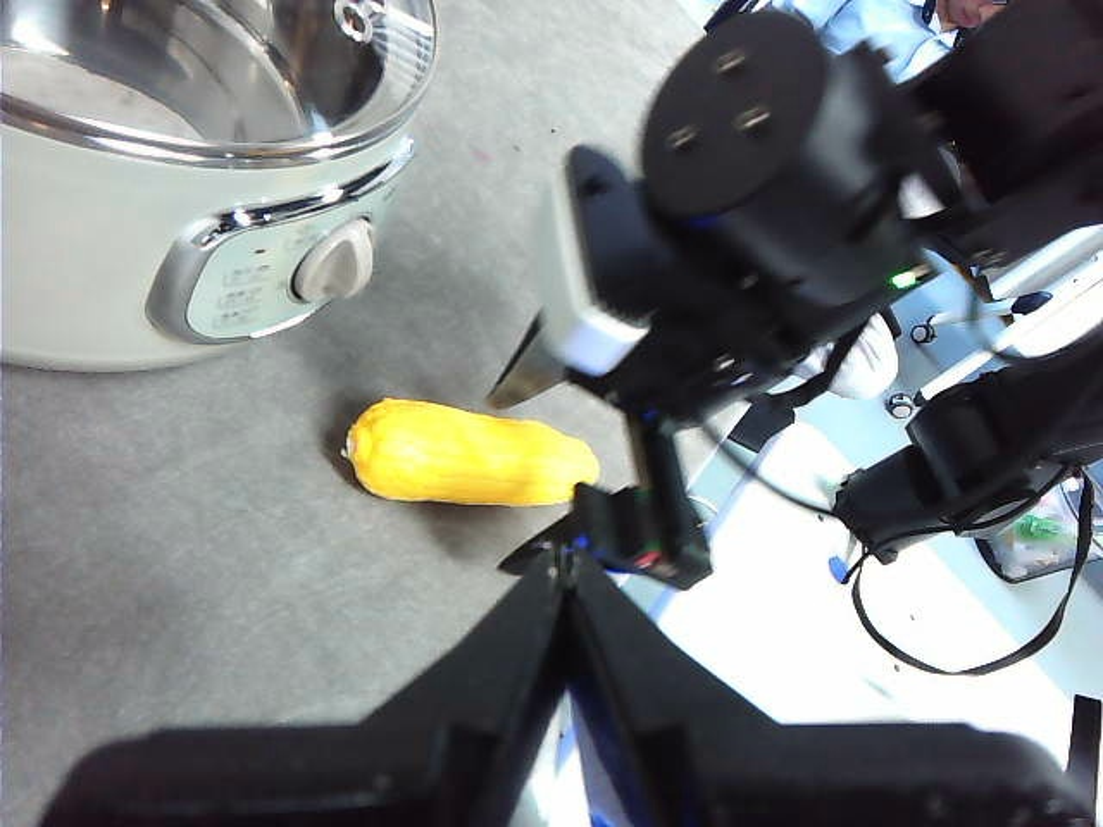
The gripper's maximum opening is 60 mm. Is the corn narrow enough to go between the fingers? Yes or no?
yes
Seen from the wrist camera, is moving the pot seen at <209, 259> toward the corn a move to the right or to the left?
right
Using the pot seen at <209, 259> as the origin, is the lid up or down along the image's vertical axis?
up
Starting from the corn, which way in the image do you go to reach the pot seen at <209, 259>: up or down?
up
